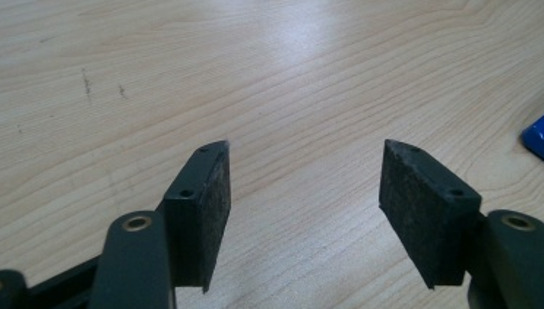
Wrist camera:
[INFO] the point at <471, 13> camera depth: 27 cm
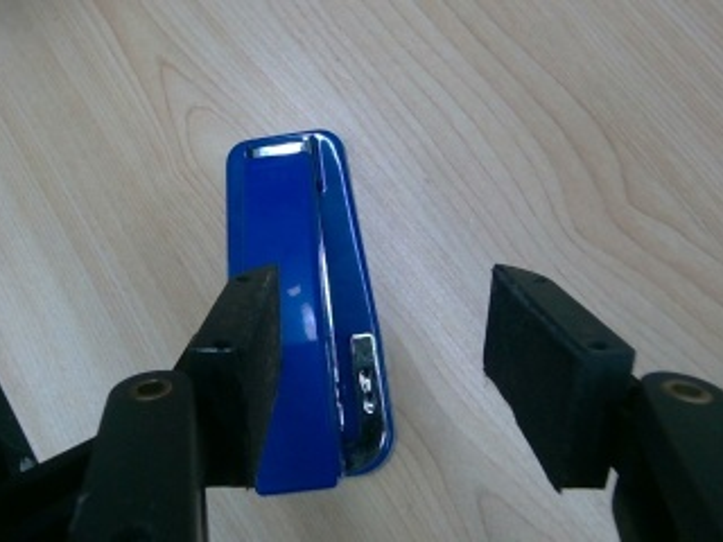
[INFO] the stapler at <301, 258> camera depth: 17 cm
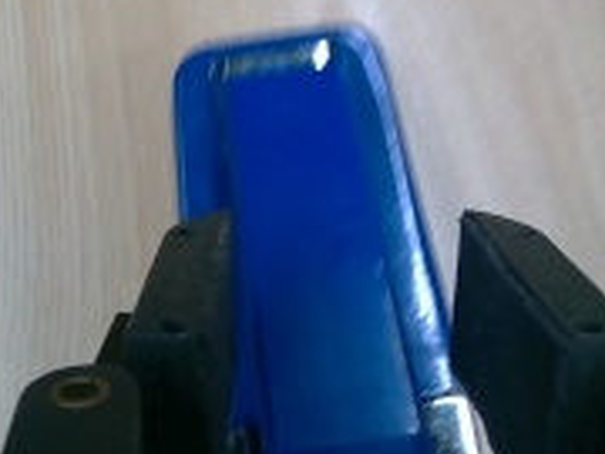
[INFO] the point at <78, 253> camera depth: 17 cm
